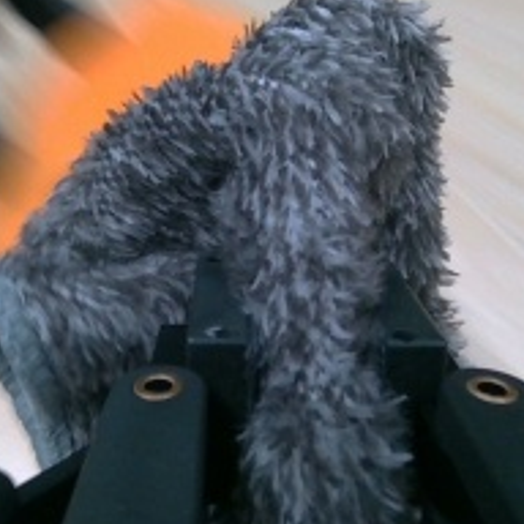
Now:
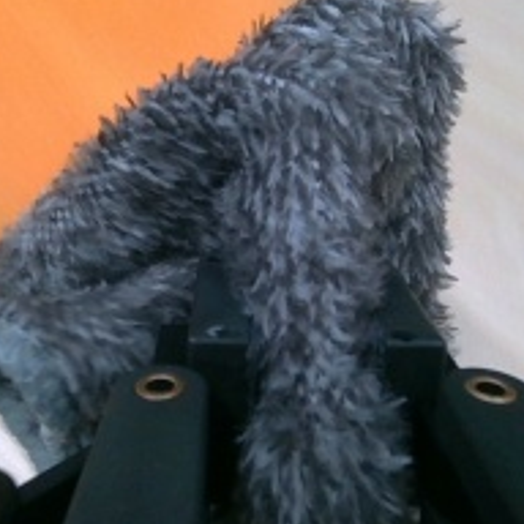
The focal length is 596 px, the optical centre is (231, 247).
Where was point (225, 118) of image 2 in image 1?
moved
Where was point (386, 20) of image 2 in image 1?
moved
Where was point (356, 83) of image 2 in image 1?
moved
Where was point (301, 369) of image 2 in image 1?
moved
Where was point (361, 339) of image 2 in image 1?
on the gripper
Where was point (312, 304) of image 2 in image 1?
moved
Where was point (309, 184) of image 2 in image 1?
moved
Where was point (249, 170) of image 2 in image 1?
moved
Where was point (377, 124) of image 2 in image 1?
moved
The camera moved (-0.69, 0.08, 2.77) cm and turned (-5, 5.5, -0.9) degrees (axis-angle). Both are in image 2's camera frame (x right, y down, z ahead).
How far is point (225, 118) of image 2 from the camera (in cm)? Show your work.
Match in image 1: it moved, so can't triangulate
Estimated depth ≈ 9.0 cm
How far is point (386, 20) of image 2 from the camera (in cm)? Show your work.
Match in image 1: it moved, so can't triangulate
Estimated depth ≈ 8.8 cm
